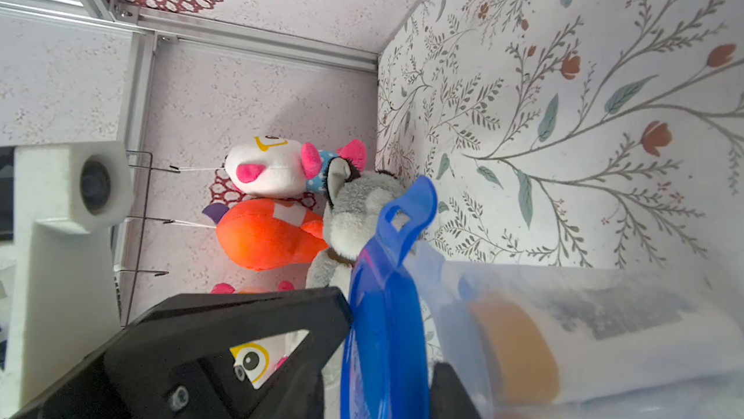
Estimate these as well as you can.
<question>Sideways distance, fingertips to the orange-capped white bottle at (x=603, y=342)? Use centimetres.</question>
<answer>Right 7.1 cm</answer>
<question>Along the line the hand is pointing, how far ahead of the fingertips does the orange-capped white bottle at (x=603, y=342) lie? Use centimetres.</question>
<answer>2.5 cm</answer>
